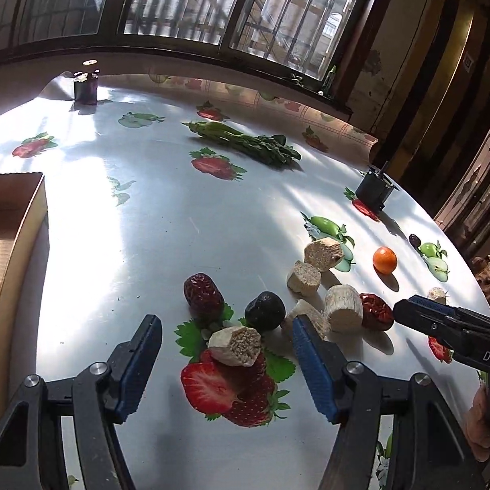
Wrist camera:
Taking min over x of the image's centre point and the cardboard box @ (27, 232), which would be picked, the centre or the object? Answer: the object
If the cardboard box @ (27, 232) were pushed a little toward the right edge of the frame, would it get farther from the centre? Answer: no
